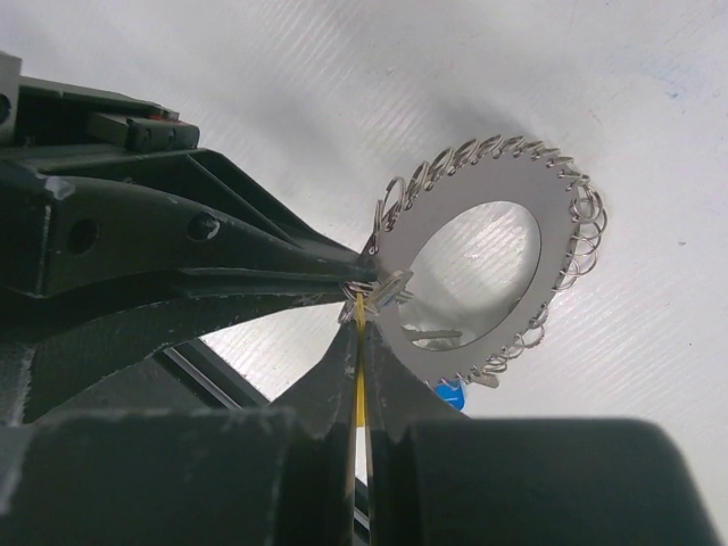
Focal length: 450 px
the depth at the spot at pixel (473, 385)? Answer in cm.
Roughly 30.0 centimetres.
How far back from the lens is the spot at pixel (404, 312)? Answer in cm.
Maybe 27.6 centimetres.
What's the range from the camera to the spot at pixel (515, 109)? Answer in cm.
Close to 24.1 centimetres.
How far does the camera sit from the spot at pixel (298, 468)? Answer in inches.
I'd estimate 1.5 inches.
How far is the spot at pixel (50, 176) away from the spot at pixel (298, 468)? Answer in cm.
roughly 7.3 centimetres
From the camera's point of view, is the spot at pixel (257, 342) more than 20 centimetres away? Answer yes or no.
Yes.
